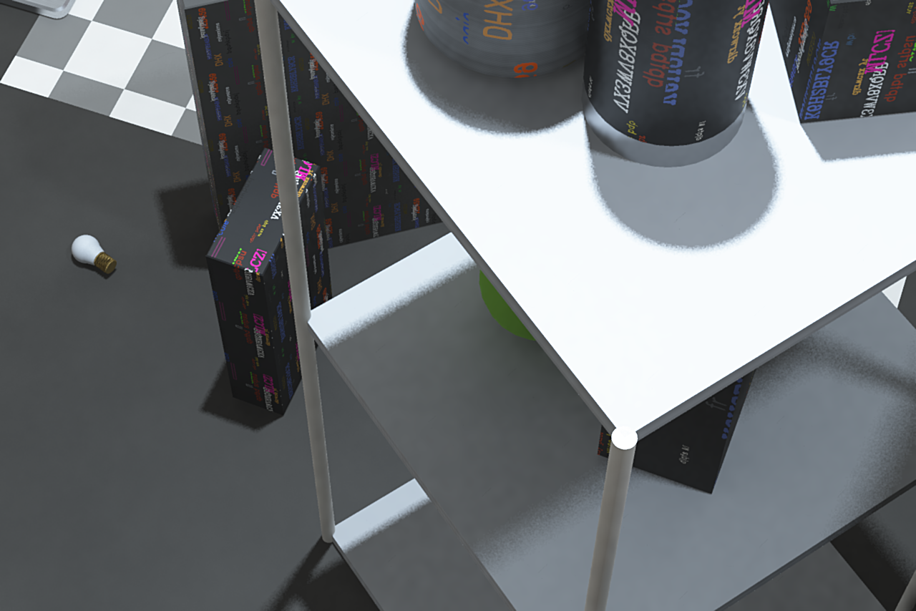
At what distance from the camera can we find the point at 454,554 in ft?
4.434

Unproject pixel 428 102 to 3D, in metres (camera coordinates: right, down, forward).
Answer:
(-0.012, -0.083, 0.832)

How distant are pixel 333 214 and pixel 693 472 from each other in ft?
1.562

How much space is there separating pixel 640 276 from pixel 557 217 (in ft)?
0.137

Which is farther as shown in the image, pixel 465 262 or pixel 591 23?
pixel 465 262

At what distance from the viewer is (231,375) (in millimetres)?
1392

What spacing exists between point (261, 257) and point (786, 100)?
49.8 cm

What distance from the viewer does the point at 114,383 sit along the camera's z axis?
1.427m

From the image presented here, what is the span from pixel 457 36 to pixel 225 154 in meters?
0.551

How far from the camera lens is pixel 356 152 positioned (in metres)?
1.389

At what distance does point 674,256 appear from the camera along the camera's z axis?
79.6 cm

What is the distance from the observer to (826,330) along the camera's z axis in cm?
110.9

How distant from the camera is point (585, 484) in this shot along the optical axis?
41.82 inches

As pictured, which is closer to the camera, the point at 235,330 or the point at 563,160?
the point at 563,160

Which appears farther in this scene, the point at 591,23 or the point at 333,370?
the point at 333,370

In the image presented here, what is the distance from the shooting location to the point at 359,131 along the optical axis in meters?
1.369

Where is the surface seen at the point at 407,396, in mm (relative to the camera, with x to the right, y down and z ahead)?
(-27, 48, 1088)

